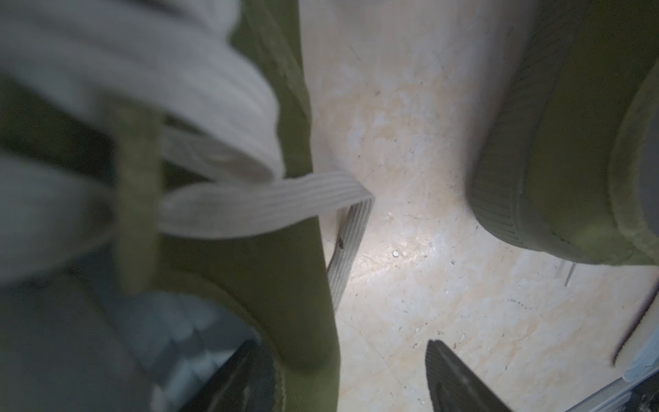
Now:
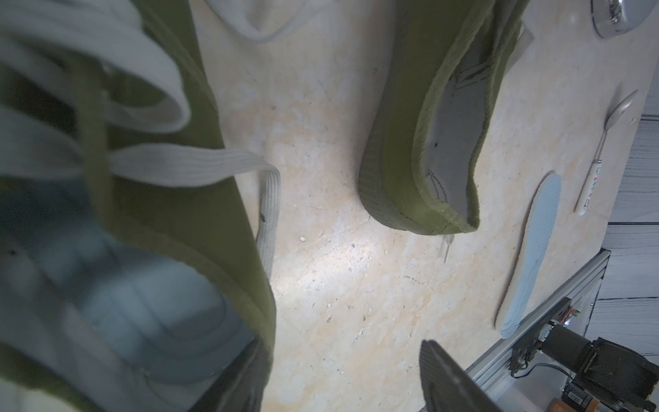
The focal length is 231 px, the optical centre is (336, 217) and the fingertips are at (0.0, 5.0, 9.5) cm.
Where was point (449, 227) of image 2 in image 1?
[635, 258]
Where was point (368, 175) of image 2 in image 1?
[497, 177]
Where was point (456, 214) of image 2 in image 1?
[656, 239]
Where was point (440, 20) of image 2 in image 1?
out of view
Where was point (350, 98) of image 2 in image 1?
[472, 73]
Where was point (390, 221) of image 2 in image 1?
[521, 240]
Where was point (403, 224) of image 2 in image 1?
[544, 245]
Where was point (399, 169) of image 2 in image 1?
[577, 172]
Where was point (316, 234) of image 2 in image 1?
[411, 248]
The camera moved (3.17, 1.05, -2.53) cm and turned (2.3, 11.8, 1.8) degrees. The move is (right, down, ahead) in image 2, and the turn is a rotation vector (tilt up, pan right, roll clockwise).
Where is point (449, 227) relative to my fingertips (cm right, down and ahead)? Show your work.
Match in image 1: (635, 258)
Lens distortion: small
Corrected for the turn = (635, 258) rotated by (-2.3, -11.8, -1.8) degrees = (536, 252)
Disparity in x = 536 − 449 = 87 px
Pixels from centre = 536 − 336 = 200 px
Depth = (focal length × move right − pixels from centre × move ahead) / disparity = (231 × 3.17 − 200 × (-2.53)) / 87 = (732.27 − (-506)) / 87 = 1238.27 / 87 = 14.2 cm
Right of the camera = (x − centre x) × depth / focal length = (449 − 336) × 14.2 / 231 = 6.9 cm
Down from the camera = (y − centre y) × depth / focal length = (227 − 217) × 14.2 / 231 = 0.6 cm
Offset = (right, down, depth) − fingertips = (6.9, 0.6, 14.2) − (0.0, 5.0, 9.5) = (6.9, -4.4, 4.7) cm
Between the fingers? no
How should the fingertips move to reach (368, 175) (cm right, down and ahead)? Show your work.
Match in image 1: (497, 177)
Lens distortion: small
Corrected for the turn = (497, 177) rotated by (-2.3, -11.8, -1.8) degrees = (433, 187)
Disparity in x = 433 − 368 = 65 px
Pixels from centre = 433 − 336 = 97 px
Depth = (focal length × move right − pixels from centre × move ahead) / disparity = (231 × 3.17 − 97 × (-2.53)) / 65 = (732.27 − (-245.41)) / 65 = 977.68 / 65 = 15.0 cm
Right of the camera ≈ 2.1 cm
Down from the camera ≈ -2.5 cm
Offset = (right, down, depth) − fingertips = (2.1, -2.5, 15.0) − (0.0, 5.0, 9.5) = (2.1, -7.5, 5.5) cm
Between the fingers? no
